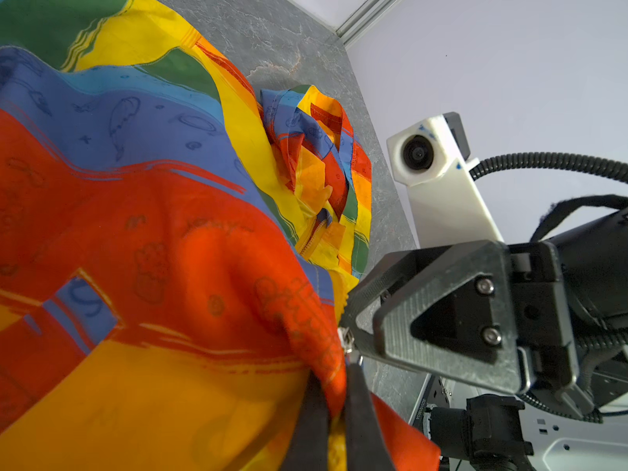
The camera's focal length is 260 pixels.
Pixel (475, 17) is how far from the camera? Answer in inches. Somewhere near 20.8 in.
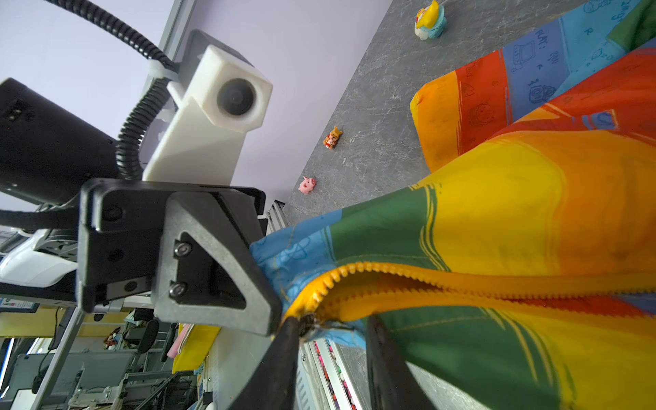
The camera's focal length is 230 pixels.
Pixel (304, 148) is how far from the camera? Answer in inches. Somewhere near 26.5 in.
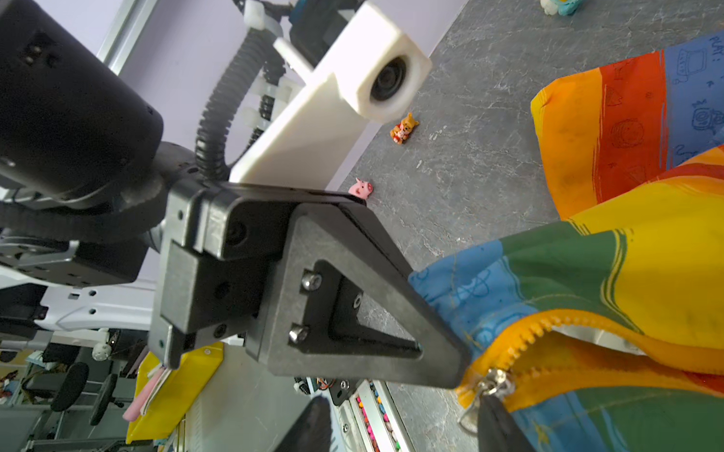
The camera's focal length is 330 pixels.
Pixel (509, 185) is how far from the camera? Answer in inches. Somewhere near 14.9 in.
